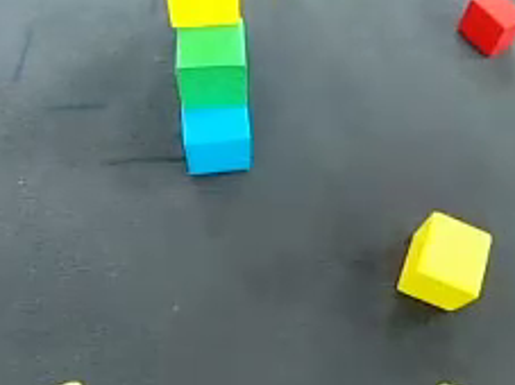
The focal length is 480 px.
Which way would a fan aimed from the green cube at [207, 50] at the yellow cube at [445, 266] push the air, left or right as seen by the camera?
right
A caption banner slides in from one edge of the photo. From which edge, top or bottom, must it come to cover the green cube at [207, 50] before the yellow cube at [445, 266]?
top
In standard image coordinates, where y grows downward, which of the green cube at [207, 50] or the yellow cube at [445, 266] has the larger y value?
the yellow cube
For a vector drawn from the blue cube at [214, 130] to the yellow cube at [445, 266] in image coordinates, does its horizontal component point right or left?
right
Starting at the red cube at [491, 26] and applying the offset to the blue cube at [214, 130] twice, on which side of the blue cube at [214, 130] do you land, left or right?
left
